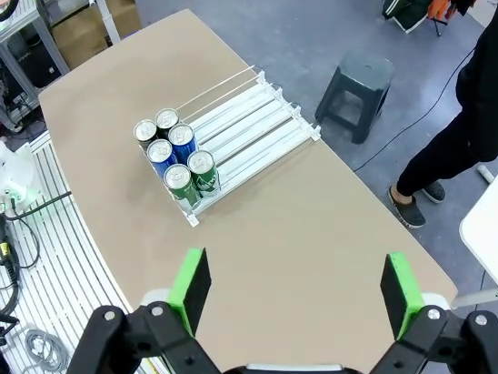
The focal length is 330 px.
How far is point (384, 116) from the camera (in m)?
1.968
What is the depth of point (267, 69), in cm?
205.3
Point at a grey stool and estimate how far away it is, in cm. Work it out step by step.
Position in the image: (357, 90)
Opposite edges: (330, 81), (381, 106)
Size in pixels = √((381 - 330)² + (106 - 81)²) = 57 px
True size ≈ 29.5 cm
Depth = focal length · true size / size in pixels = 330 · 29.5 / 57 = 170.8 cm
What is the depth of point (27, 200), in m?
0.790
